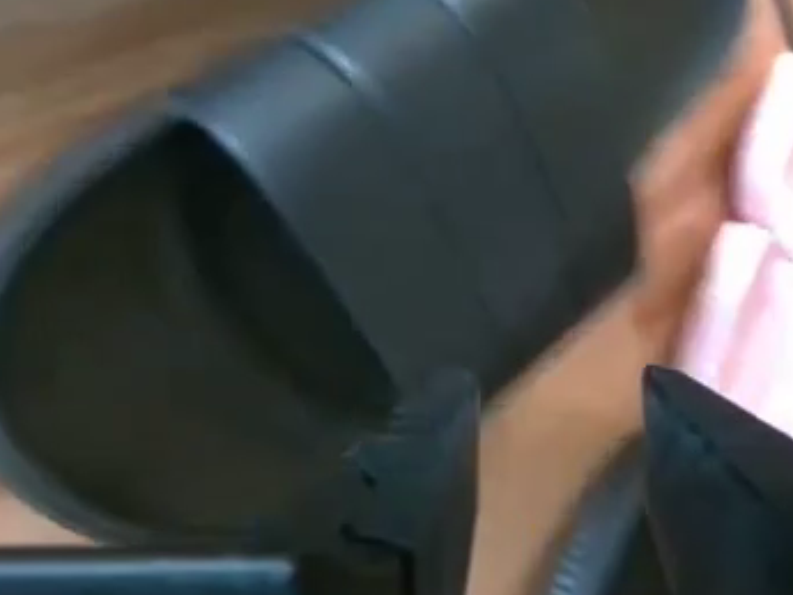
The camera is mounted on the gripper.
**Question:** So is the black slide @ <332, 230> left of the fingers, or right of them?
**Answer:** Left.

**Question:** How far must the end effector move forward until its tips are level with the black slide @ <332, 230>? (in millimeters) A rough figure will do.
**Answer:** Roughly 47 mm.

**Question:** Would you say the end effector should go up or down, in its camera view, to point directly at the black slide @ <332, 230>?
**Answer:** Up.

